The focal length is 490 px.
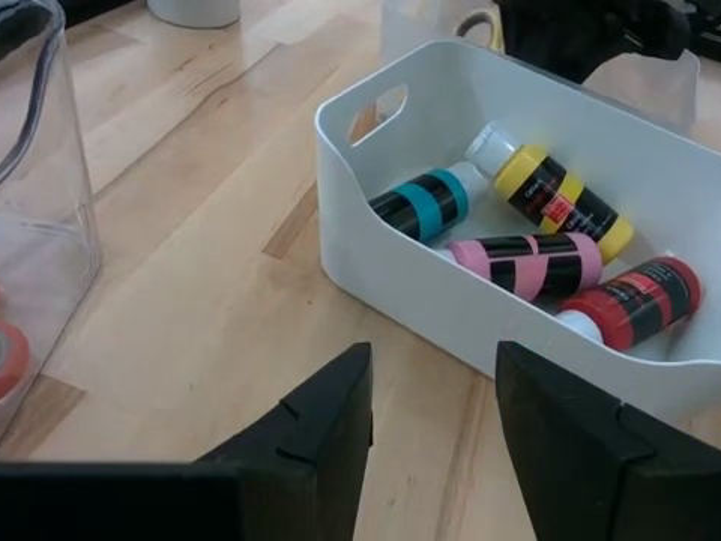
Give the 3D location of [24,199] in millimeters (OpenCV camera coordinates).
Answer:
(-166, -35, 251)

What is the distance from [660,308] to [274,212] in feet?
0.65

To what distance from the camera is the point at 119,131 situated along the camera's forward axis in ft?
0.98

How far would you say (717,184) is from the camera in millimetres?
228

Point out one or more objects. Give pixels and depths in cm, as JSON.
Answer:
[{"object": "white bin", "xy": [419, 307], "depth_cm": 20.9}]

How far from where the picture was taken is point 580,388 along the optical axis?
7.9cm

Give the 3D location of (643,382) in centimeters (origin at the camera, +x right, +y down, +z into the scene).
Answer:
(9.8, 3.9, 16.1)

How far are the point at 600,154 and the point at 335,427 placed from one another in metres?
0.24

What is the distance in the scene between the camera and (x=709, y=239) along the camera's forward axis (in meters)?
0.24

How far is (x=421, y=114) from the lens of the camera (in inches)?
10.62

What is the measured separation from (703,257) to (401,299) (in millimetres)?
161

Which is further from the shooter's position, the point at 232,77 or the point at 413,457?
the point at 232,77

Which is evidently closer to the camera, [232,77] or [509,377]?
[509,377]

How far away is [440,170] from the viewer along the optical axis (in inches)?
10.06

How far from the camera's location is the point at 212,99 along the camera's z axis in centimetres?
33.7

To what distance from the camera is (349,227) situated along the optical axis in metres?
0.20

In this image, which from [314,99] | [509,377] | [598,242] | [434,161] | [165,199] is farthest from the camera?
[314,99]

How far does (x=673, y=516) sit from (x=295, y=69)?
0.39m
